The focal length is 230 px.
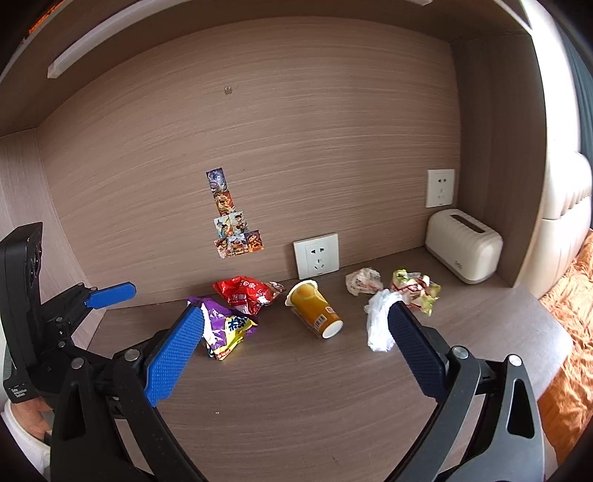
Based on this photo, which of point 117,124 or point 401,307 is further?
point 117,124

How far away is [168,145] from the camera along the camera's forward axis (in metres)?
0.302

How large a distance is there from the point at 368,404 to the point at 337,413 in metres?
0.040

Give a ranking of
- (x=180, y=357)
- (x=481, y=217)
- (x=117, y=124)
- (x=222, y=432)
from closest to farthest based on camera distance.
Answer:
(x=180, y=357) < (x=222, y=432) < (x=117, y=124) < (x=481, y=217)

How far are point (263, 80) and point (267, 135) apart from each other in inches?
3.73

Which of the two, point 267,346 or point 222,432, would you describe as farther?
point 267,346

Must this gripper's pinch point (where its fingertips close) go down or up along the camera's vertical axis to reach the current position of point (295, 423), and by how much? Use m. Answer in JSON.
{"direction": "down", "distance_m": 0.180}

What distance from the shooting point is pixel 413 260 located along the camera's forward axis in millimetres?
453

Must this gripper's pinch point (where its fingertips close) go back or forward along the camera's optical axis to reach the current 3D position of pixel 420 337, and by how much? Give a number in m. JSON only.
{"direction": "back", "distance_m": 0.053}

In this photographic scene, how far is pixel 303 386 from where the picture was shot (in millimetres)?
257

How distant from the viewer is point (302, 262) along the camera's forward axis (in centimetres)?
43.7

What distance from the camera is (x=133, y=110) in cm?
25.6

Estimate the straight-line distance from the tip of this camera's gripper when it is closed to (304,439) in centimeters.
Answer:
19.9

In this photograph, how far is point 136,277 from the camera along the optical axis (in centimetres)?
39.9

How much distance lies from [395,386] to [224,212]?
37.5cm

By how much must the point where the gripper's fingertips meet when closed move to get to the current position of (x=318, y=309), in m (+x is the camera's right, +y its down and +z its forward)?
(0.032, 0.061, 0.198)

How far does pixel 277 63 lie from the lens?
27.2 centimetres

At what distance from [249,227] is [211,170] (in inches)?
4.80

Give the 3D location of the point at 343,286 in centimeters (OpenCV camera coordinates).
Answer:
(9.1, 8.2, 42.1)

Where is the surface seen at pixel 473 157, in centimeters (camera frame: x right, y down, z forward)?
(38.8, -18.8, 35.4)

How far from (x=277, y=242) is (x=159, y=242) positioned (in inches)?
8.93

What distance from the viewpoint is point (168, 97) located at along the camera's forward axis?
0.263 meters

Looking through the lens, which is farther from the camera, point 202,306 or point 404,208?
point 404,208

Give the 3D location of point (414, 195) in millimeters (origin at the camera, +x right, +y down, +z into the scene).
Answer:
(250, -100, 423)

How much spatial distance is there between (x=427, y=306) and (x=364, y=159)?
269mm

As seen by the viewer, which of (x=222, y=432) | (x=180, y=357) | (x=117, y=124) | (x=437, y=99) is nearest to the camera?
(x=180, y=357)

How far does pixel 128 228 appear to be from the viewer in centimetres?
34.8
